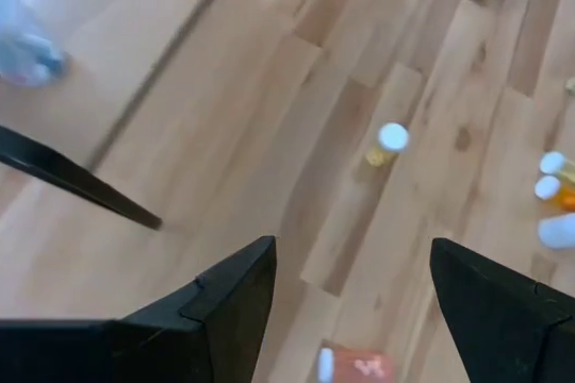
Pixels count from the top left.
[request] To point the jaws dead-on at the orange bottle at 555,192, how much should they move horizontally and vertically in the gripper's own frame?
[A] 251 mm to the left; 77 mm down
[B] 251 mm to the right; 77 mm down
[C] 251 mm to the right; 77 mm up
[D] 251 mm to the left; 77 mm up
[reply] [B] 251 mm to the right; 77 mm down
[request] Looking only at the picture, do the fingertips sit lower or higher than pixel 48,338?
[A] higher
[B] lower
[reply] [A] higher
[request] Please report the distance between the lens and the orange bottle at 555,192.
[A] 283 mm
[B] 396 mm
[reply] [B] 396 mm
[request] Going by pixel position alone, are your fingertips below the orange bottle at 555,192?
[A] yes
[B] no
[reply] [A] yes
